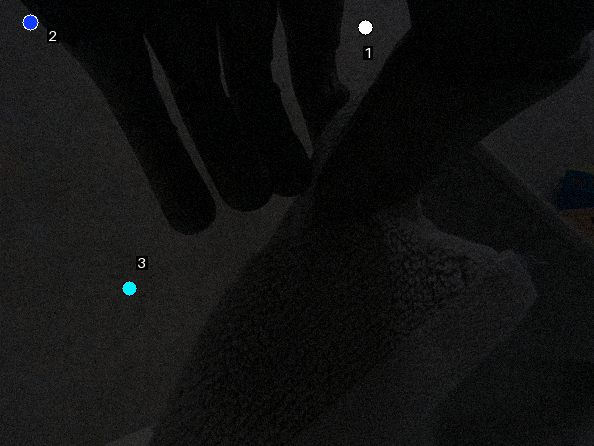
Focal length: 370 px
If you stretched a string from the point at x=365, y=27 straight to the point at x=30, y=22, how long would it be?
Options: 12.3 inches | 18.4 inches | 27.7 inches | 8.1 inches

27.7 inches

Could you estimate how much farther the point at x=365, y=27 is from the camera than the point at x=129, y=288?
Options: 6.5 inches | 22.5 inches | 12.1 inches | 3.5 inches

12.1 inches

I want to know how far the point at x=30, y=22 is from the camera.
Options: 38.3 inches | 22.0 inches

22.0 inches

